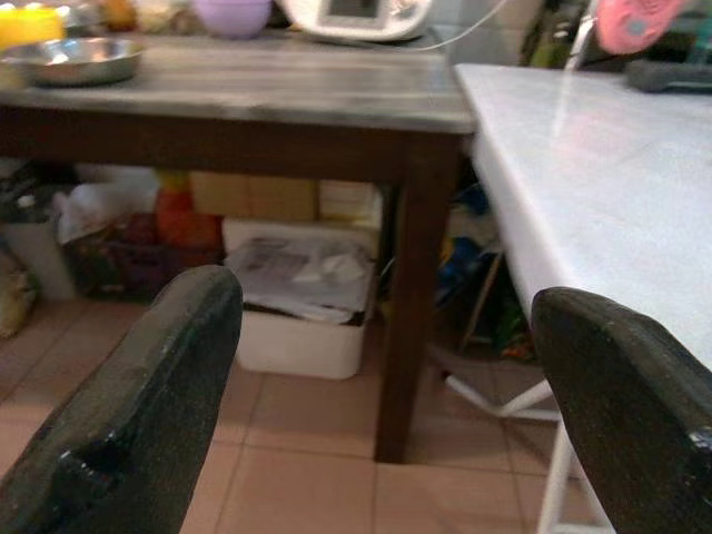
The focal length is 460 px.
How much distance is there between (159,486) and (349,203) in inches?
41.63

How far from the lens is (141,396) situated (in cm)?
6.0

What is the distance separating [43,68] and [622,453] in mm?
619

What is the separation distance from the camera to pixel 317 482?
883mm

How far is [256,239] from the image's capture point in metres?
1.09

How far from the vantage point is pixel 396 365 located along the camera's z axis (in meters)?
0.76

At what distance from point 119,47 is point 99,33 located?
284mm

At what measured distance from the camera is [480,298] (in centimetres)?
107.7

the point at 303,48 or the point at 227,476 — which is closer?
the point at 303,48

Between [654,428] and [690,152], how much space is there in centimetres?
46.8

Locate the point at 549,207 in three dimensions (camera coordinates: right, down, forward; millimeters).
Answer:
(133, -40, 317)

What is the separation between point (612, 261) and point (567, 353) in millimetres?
201

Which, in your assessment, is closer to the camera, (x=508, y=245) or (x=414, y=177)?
(x=508, y=245)

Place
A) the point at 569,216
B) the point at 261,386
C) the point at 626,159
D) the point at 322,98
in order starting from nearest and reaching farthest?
the point at 569,216, the point at 626,159, the point at 322,98, the point at 261,386

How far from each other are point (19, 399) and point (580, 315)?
4.084 feet

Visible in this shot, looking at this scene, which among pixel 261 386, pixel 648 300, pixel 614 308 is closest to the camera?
pixel 614 308

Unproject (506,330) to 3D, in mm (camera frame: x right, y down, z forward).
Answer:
(344, 156, 1061)

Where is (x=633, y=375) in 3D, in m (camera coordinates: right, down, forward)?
(0.042, 0.017, 0.069)

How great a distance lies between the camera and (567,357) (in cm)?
8.9

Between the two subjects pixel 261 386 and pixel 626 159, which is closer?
pixel 626 159

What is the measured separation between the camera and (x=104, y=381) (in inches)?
2.44

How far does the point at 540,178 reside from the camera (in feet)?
1.18

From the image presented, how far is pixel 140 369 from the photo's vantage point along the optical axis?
2.48 inches
